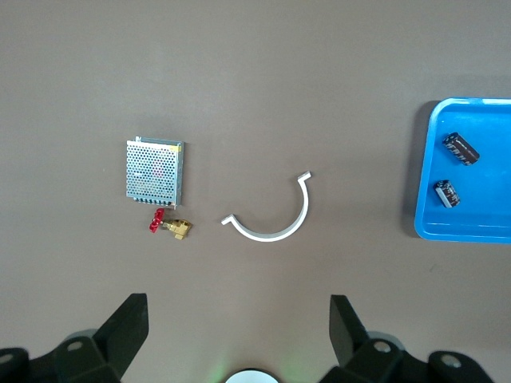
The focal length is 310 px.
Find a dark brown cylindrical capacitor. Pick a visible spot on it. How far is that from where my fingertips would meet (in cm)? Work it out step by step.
Where the fingertips would meet: pixel (238, 311), depth ≈ 16.4 cm
Dark brown cylindrical capacitor: pixel (455, 143), depth ≈ 55.1 cm
Forward = object depth − fingertip depth = 55.1 − 16.4 = 38.7 cm
Right of the fingertips ≈ 36.5 cm
Down from the fingertips ≈ -15.5 cm
Total distance = √(forward² + right² + down²) = √(38.7² + 36.5² + (-15.5)²) = 55.4 cm
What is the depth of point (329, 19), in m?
0.545
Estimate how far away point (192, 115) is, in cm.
59.7
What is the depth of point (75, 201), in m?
0.652
